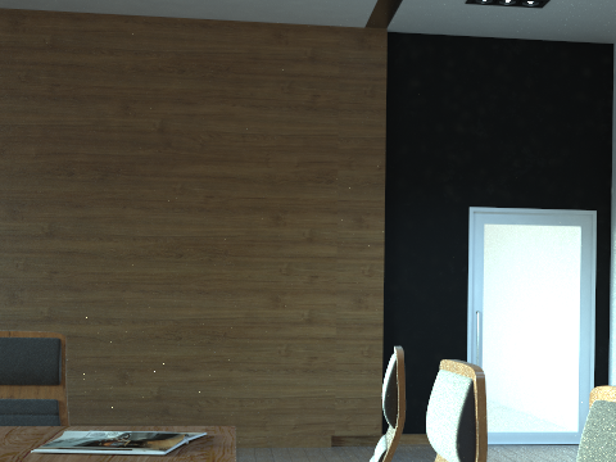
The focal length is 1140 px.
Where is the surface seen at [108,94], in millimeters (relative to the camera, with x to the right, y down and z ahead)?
(-1689, -1154, 10036)

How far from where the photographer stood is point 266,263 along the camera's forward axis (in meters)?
10.0

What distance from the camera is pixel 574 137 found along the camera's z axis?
10.4 metres

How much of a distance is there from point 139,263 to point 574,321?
13.0ft

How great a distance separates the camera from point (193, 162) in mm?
10044

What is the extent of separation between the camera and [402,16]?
32.1ft

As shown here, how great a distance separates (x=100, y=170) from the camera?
9.99 metres

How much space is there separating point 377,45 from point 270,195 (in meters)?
1.65

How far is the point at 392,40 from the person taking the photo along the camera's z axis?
10.3 meters

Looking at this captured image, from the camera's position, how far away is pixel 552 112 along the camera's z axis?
1039cm

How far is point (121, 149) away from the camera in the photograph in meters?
10.0

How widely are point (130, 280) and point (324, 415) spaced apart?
2039 mm

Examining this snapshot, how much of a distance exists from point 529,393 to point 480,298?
0.99 metres

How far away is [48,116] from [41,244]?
1.09 metres

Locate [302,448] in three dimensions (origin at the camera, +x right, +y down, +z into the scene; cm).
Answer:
(-5, 190, 985)

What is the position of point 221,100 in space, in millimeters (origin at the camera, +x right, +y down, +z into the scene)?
(-740, -1121, 10099)

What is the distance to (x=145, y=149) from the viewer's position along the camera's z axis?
10023 millimetres

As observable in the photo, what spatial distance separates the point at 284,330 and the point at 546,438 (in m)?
2.60
